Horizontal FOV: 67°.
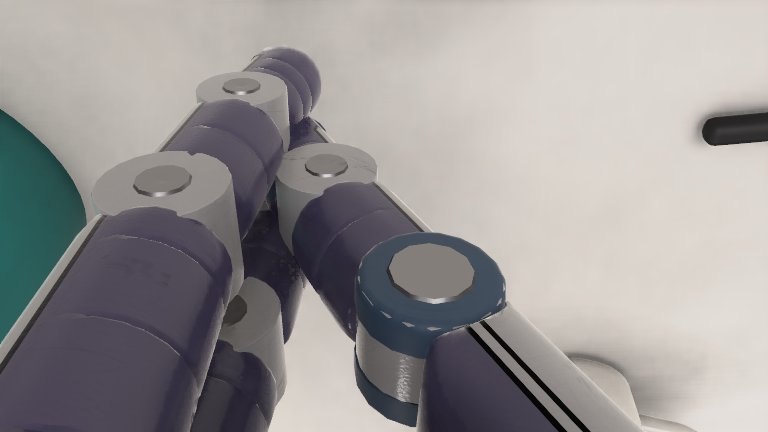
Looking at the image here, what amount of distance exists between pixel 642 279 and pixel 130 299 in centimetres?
22.3

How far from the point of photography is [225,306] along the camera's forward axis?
7.3 centimetres

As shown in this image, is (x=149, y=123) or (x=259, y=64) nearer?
(x=259, y=64)

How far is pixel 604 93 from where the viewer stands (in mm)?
174

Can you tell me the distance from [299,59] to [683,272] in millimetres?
187

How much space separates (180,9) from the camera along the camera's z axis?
157 mm

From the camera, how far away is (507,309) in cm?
7.4

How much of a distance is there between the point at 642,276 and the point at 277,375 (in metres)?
0.188

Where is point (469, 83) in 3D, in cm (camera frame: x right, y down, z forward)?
(2.5, -3.9, 17.2)

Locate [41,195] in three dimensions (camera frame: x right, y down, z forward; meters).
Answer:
(-0.111, -0.007, 0.188)

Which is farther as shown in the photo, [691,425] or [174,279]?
[691,425]

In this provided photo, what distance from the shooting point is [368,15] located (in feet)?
0.517

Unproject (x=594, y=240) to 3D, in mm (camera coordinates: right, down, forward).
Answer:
(80, 9, 221)

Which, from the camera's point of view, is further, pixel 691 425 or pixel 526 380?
pixel 691 425

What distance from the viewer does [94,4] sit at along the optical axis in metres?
0.157

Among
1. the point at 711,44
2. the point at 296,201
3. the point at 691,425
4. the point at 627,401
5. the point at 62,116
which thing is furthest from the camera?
the point at 691,425

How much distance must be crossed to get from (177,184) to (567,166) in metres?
0.149

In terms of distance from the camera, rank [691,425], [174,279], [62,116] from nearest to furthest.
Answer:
[174,279], [62,116], [691,425]

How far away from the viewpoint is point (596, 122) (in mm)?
181

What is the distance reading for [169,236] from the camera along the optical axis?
67mm

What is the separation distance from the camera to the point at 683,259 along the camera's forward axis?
0.746 ft

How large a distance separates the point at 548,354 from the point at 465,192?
0.139 metres

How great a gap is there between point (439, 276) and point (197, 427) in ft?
0.118
